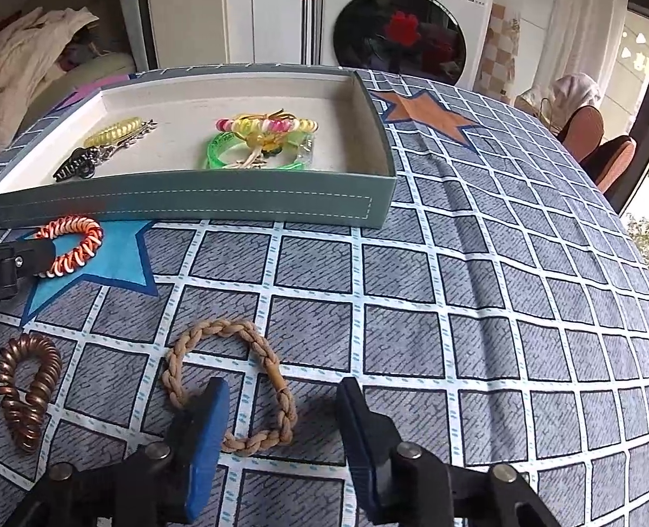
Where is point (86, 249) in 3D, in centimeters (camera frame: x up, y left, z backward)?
(1.2, 13.3, -15.4)

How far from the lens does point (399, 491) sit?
0.064 meters

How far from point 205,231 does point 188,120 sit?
160 mm

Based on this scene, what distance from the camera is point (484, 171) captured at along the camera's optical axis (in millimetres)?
263

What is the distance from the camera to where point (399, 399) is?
0.125 meters

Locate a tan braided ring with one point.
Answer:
[231,385]

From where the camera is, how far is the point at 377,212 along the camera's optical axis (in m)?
0.181

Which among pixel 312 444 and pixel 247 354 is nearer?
pixel 312 444

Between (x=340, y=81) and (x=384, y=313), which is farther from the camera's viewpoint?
(x=340, y=81)

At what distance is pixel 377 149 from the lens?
8.28 inches

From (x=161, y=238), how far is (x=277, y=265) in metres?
0.070

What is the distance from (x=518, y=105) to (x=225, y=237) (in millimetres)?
1060

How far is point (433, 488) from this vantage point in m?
0.060

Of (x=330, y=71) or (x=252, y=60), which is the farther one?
(x=252, y=60)

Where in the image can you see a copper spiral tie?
(25,385)

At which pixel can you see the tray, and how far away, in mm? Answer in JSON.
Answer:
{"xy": [193, 203], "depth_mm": 173}

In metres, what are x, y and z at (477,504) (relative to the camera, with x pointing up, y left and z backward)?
(-0.057, -0.041, -0.060)

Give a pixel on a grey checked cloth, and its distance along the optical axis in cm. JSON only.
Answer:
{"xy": [479, 314], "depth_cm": 15.9}

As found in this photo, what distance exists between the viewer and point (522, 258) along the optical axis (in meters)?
0.193

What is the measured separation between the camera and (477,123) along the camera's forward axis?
34.4cm

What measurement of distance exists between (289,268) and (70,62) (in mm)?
1222
